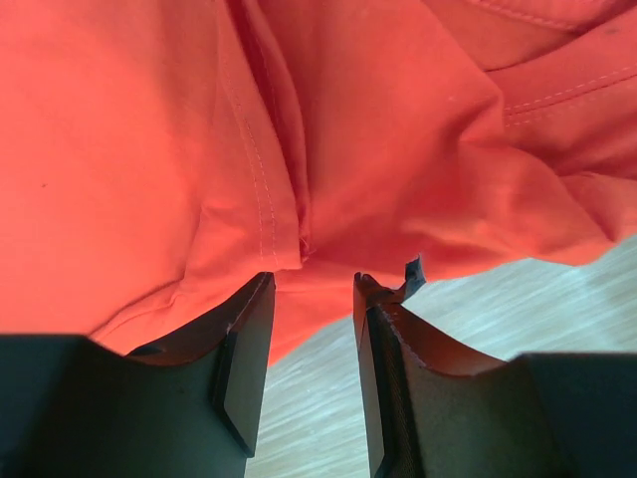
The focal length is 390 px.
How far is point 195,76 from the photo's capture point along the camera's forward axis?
0.516 ft

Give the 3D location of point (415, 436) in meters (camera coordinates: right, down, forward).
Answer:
(0.015, 0.031, 0.061)

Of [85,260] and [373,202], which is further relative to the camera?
[85,260]

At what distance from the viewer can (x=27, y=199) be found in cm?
21.4

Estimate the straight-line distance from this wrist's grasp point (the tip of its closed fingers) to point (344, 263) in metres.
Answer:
0.026

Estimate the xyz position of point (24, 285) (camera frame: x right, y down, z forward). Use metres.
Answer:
(-0.200, 0.032, 0.261)

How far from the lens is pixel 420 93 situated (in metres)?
0.142

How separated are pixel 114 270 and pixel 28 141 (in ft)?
0.272

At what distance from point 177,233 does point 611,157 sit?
0.199 metres

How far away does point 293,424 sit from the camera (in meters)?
0.307

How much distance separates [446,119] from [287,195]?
0.221 feet

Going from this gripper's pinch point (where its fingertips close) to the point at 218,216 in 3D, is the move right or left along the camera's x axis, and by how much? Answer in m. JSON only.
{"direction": "left", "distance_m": 0.042}

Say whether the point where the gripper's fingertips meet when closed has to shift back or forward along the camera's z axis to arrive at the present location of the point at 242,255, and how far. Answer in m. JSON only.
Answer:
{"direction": "forward", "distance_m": 0.026}

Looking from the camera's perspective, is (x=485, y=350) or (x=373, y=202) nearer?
(x=373, y=202)

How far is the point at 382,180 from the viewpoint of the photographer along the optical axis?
155 millimetres

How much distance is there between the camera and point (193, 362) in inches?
2.45

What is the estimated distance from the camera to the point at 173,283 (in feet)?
0.750

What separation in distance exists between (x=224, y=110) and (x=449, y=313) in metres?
0.152

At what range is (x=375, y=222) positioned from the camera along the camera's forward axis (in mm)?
161

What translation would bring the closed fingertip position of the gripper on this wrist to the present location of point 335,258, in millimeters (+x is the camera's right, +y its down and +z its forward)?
(10, -9, 23)

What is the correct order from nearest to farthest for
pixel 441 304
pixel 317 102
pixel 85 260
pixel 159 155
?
pixel 317 102 < pixel 159 155 < pixel 441 304 < pixel 85 260

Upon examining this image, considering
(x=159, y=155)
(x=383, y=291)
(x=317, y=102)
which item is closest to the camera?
(x=383, y=291)

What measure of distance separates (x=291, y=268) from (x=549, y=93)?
122 mm

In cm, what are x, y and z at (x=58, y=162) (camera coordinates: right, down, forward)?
(-13.3, -3.8, 19.6)

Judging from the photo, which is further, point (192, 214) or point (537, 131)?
point (192, 214)

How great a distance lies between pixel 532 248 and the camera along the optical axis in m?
0.138

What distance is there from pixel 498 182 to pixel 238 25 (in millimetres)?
108
